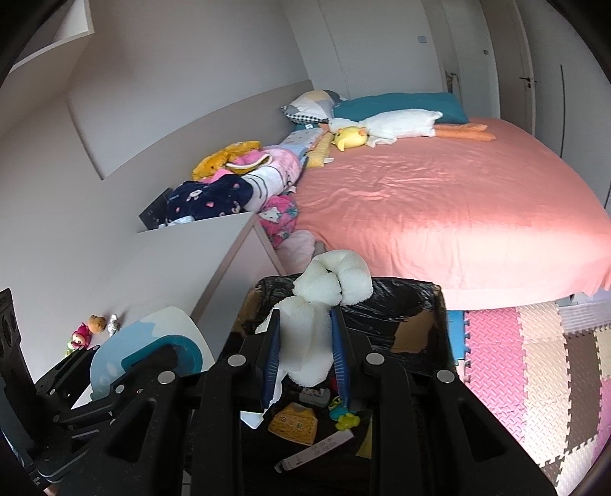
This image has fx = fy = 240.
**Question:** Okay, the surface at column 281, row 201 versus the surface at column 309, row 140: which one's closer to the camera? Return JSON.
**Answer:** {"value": "surface at column 281, row 201"}

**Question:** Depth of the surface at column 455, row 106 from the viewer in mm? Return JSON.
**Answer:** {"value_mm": 1203}

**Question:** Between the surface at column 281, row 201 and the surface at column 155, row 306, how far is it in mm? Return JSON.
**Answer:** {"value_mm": 604}

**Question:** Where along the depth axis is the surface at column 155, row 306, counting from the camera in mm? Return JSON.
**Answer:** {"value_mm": 311}

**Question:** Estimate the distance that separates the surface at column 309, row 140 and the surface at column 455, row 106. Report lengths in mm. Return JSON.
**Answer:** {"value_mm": 1160}

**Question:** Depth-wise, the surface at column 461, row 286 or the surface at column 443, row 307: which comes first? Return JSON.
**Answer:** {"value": "surface at column 443, row 307"}

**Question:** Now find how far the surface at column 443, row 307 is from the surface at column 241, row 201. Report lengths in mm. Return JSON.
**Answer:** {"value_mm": 564}

